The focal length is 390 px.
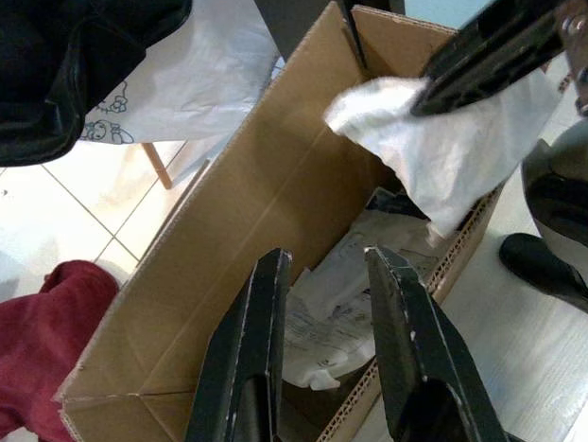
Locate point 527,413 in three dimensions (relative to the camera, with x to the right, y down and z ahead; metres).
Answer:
(0.323, 0.265, 0.531)

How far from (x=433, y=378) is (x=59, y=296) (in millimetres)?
863

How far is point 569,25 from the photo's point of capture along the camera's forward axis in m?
0.13

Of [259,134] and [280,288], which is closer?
[280,288]

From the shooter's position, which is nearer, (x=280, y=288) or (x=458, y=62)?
(x=280, y=288)

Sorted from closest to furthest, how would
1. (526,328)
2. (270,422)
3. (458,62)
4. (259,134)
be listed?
(270,422) → (458,62) → (259,134) → (526,328)

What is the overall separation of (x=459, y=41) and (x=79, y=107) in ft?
1.26

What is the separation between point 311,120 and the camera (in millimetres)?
389

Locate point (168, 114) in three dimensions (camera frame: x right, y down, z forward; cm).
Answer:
(-19.7, -16.7, 60.7)

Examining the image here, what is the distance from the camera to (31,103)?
0.47 meters

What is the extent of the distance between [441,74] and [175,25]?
378mm

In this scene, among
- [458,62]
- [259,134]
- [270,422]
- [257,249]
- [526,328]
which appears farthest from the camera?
[526,328]

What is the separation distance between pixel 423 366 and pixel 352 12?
347mm

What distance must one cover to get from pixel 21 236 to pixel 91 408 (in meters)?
0.91

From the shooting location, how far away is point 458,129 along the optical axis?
8.28 inches

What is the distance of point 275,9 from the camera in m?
0.44

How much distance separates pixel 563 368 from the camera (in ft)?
1.74

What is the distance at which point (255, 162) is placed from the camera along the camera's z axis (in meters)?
0.36

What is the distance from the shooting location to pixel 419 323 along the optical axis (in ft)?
0.24

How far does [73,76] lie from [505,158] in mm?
407

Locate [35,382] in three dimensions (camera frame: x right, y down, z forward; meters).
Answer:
(-0.465, 0.291, 0.701)

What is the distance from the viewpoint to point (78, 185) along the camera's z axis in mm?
1021

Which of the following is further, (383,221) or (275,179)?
(383,221)
